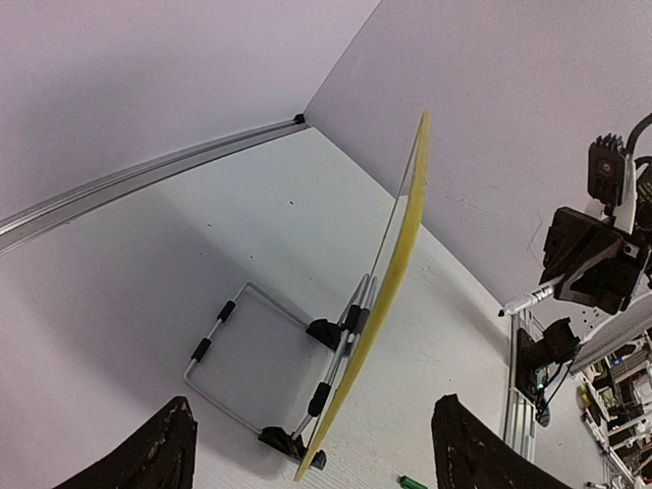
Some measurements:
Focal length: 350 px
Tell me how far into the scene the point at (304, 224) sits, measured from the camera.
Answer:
22.4 inches
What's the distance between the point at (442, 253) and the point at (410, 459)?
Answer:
19.7 inches
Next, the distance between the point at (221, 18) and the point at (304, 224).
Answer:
13.5 inches
